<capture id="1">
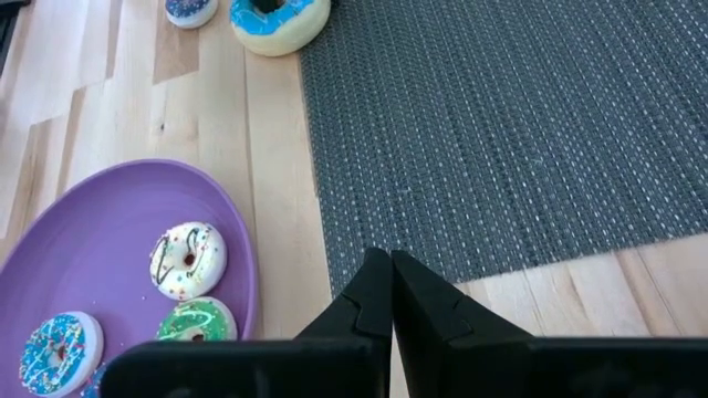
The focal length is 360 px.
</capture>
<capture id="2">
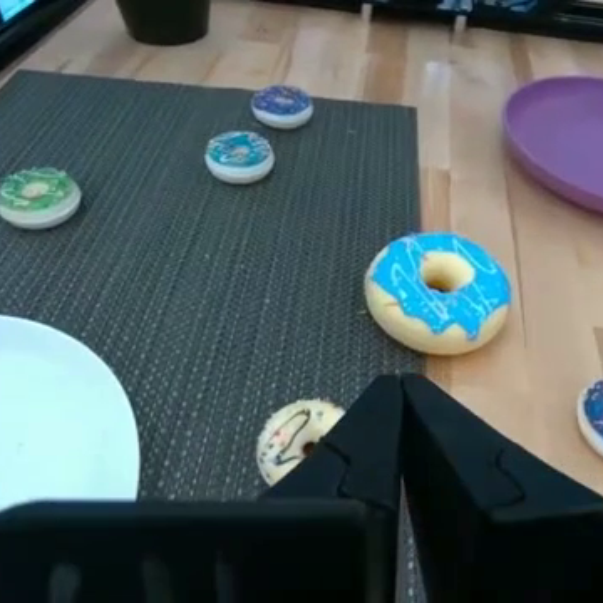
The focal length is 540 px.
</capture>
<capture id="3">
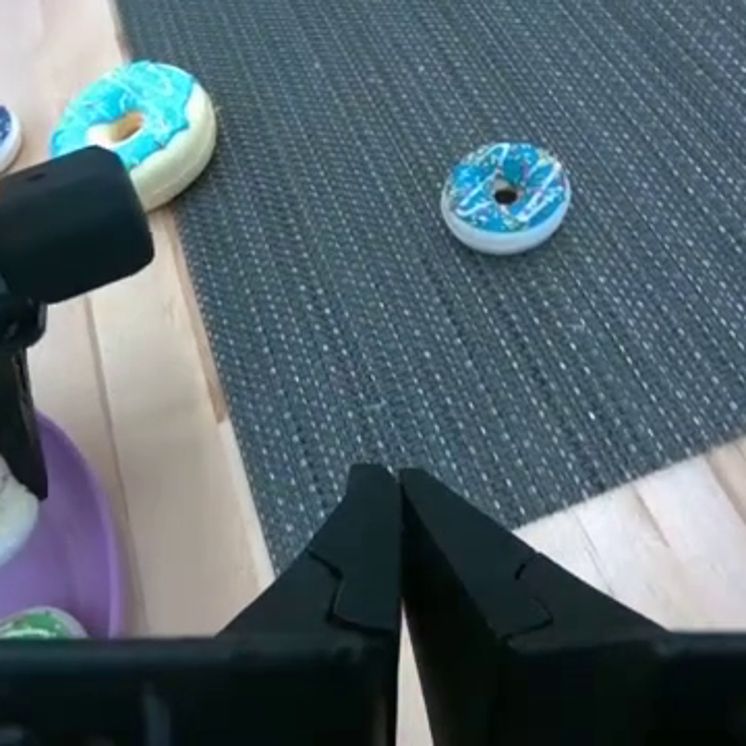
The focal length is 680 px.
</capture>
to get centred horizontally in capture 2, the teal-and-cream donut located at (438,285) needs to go left.
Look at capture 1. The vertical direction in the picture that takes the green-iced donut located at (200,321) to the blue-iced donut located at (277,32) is up.
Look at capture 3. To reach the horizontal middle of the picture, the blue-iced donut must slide left.
